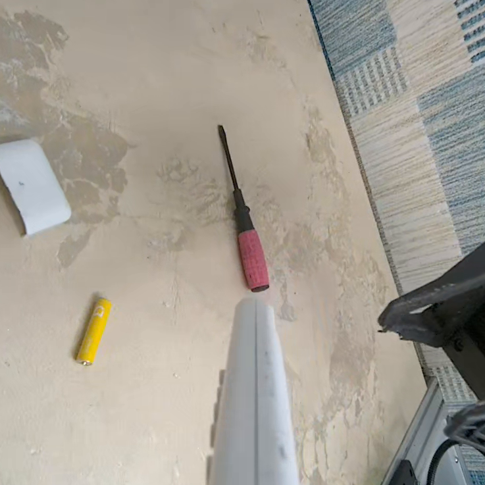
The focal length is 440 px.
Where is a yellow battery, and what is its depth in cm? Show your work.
Pixel: (87, 349)
Endpoints: (83, 363), (105, 299)
Span in pixels = sqrt((105 - 83)**2 + (363 - 299)**2) = 68 px
Real span ~ 4.3 cm
Depth = focal length * real span / span in pixels = 440 * 4.3 / 68 = 27.8 cm
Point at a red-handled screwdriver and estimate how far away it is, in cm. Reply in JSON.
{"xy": [250, 245], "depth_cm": 42.7}
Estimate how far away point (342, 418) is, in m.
0.520
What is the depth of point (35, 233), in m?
0.286
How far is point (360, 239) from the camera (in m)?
0.659
